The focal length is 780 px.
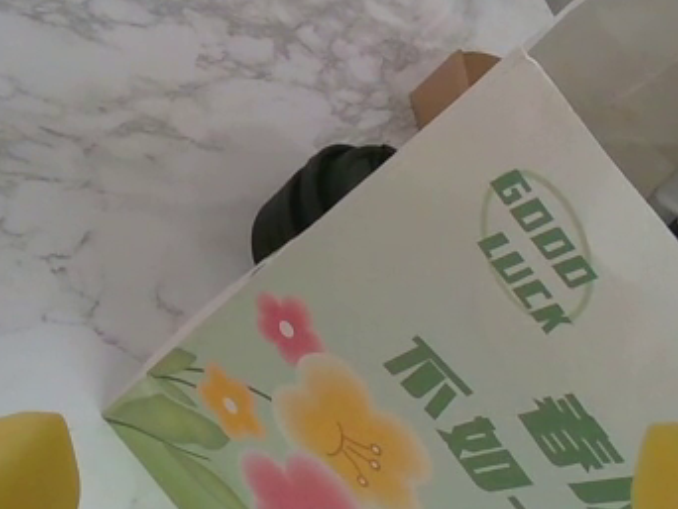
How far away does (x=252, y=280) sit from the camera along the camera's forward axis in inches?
8.83

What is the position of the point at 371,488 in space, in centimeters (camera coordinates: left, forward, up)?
(-1.0, 23.5, -7.0)

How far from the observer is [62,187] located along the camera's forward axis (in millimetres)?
377

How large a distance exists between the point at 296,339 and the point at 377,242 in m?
0.050

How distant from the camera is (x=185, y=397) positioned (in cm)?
28.2

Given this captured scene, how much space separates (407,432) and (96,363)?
7.30 inches

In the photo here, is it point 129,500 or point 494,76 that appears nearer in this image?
point 494,76

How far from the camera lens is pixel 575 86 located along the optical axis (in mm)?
238

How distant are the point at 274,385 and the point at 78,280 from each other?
15.9 centimetres

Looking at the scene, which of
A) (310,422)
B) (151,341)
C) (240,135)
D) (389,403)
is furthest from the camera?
(240,135)

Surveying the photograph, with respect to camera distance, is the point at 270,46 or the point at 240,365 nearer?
the point at 240,365

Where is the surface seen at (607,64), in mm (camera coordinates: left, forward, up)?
(-82, 232, 58)

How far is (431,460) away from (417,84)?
41.6 cm

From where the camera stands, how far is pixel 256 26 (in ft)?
1.669

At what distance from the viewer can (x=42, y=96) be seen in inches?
15.47

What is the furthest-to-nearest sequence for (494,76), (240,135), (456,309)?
(240,135) > (456,309) > (494,76)

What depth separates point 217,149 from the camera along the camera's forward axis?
44.3 cm

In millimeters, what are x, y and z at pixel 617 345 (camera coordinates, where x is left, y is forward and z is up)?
(-57, 158, -18)

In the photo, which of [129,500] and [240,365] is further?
[129,500]

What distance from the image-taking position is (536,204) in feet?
0.508

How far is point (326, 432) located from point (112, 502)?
136 millimetres

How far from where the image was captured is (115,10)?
446 millimetres

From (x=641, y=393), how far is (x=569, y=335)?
0.018 m
